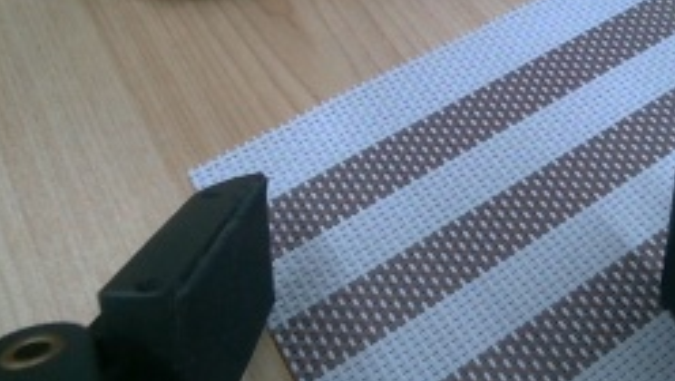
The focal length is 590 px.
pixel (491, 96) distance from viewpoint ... 12.3 cm
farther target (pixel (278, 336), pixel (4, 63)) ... pixel (4, 63)
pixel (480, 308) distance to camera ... 10.2 cm
